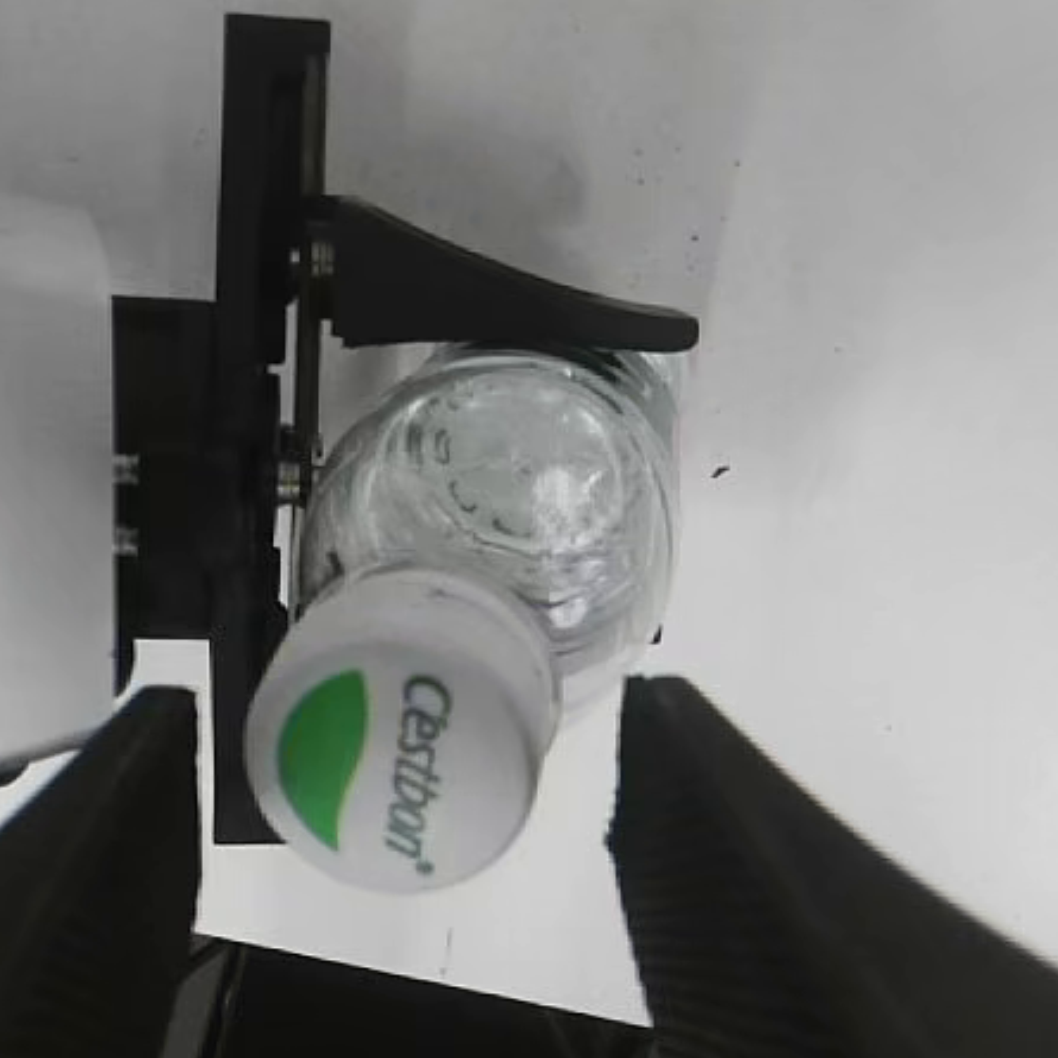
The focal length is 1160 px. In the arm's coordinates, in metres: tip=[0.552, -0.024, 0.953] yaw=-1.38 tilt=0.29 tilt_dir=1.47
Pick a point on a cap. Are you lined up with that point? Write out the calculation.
Cap: at (398, 761)
Spot straight below the gripper: (410, 767)
Error right in the image ~ -0.001 m
Error up in the image ~ 0.001 m
Image right, in the arm's axes = (cos(yaw), sin(yaw)) = (cos(-1.38), sin(-1.38)) = (0.190, -0.982)
Image up, in the arm's axes = (-sin(yaw), cos(yaw)) = (0.982, 0.190)
Move = error right * image right + error up * image up = -0.001 * (0.190, -0.982) + 0.001 * (0.982, 0.190) = (0.001, 0.001) m
New position = tip + move = (0.552, -0.024) + (0.001, 0.001) = (0.553, -0.023) m
Distance to move = sqrt(0.001**2 + 0.001**2) = 0.001 m
Lined up (within 0.02 m)? 0.001 < 0.02, so yes
